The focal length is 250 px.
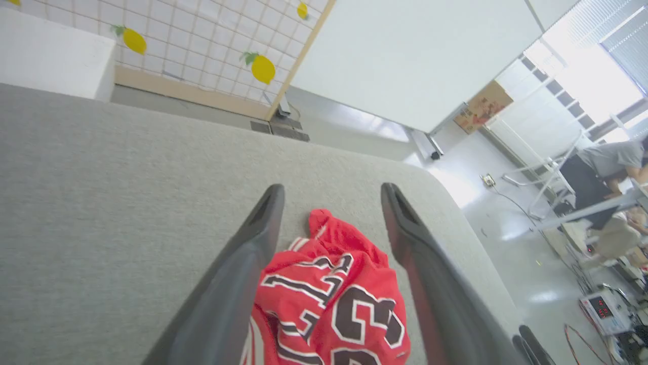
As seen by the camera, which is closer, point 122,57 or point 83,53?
point 83,53

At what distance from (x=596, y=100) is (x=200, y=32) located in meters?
3.875

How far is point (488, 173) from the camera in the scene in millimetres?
2419

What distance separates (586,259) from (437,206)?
2962 mm

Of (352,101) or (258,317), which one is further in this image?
(352,101)

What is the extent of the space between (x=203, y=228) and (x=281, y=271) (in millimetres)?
89

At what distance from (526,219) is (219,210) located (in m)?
2.881

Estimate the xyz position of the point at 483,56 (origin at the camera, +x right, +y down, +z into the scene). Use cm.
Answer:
(85.2, -61.6, 127.9)

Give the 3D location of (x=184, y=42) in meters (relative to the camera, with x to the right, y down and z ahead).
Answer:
(-0.370, -0.346, 0.645)

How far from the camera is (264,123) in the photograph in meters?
0.929

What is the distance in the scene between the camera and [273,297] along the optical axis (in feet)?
0.572

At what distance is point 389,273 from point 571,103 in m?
3.813

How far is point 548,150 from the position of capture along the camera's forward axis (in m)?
2.976

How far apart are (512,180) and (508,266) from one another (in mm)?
1527

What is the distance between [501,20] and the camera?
1.121 metres

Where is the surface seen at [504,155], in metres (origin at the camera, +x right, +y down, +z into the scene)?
(2.458, -0.235, 3.278)

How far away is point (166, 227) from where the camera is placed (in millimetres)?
210

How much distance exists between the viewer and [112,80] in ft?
2.029

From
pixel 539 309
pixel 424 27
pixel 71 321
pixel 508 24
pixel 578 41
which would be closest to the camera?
pixel 71 321

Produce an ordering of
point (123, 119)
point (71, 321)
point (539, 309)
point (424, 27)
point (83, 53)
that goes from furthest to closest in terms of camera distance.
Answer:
point (539, 309) > point (424, 27) > point (83, 53) > point (123, 119) > point (71, 321)

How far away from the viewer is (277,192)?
0.330ft

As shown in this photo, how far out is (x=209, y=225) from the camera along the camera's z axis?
232mm

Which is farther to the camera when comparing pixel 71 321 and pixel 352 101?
pixel 352 101
